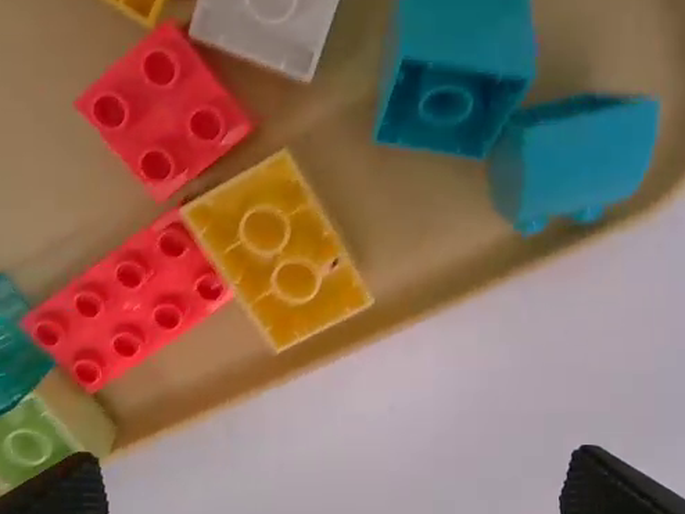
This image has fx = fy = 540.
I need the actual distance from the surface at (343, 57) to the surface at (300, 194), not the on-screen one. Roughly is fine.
4 cm
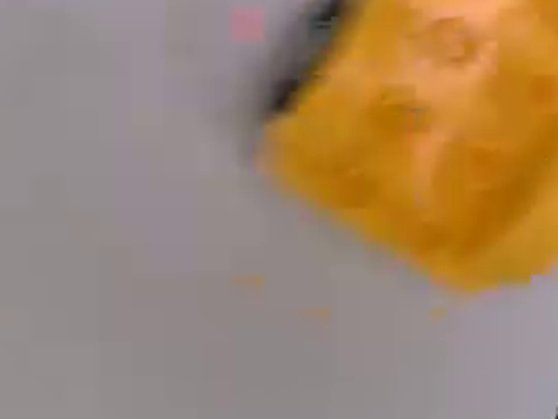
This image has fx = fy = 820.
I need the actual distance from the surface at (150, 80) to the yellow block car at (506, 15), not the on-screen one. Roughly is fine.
7 cm
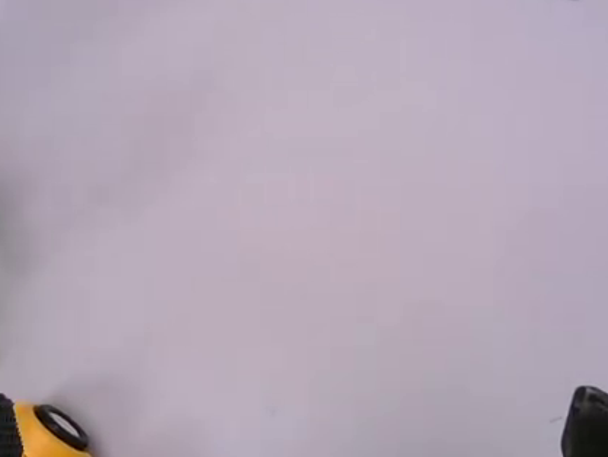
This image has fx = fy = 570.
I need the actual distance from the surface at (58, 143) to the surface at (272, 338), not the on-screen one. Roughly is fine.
17 cm
